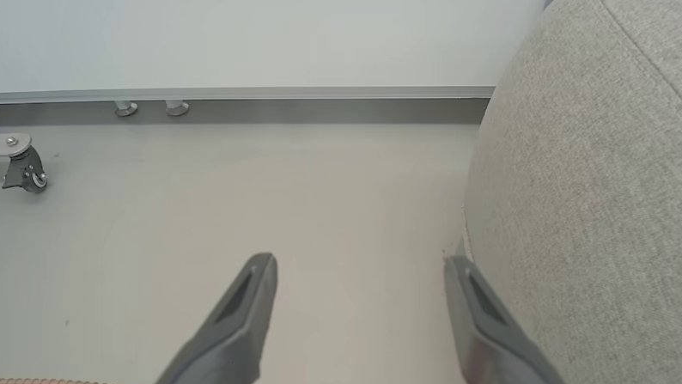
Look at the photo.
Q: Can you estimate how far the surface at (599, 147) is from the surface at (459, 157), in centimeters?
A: Roughly 49.3 cm in a straight line.
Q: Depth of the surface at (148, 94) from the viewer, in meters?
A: It's about 0.741 m away.
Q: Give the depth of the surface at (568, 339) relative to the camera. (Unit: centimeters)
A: 18.7 cm, roughly.
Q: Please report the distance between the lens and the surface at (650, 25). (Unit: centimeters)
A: Maybe 22.6 cm.
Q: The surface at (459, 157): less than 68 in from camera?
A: Yes.
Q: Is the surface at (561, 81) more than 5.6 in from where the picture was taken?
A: Yes.
